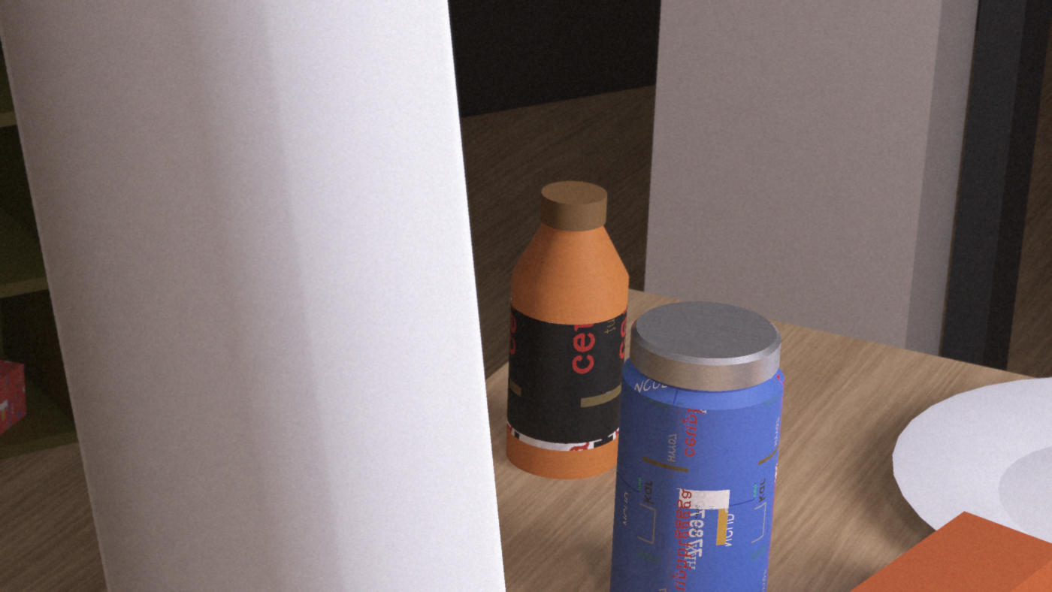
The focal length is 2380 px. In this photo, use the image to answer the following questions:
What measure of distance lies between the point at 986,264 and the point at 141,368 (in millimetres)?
2489

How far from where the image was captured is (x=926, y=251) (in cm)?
275.2

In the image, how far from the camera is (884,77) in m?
2.65

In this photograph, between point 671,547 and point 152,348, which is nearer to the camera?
point 152,348

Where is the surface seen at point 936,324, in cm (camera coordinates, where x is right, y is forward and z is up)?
(49.4, 286.9, -3.5)

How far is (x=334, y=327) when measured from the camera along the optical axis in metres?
0.41

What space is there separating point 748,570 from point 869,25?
1.74 metres

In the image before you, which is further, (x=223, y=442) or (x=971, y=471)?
(x=971, y=471)

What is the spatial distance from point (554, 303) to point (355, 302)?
0.67 m

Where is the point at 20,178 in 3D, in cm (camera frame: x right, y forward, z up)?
(-64.7, 305.2, 15.1)

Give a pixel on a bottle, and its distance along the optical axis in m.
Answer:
[566,339], 1.083 m

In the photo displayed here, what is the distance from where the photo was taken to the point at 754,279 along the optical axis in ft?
9.21

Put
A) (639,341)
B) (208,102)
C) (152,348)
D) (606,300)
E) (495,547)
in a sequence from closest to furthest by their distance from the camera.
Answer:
(208,102) → (152,348) → (495,547) → (639,341) → (606,300)

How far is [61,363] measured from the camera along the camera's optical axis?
10.011 ft

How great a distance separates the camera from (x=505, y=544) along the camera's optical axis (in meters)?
1.05

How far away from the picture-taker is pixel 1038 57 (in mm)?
2808

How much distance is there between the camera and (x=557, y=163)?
159.86 inches

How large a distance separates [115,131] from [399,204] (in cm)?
5.1
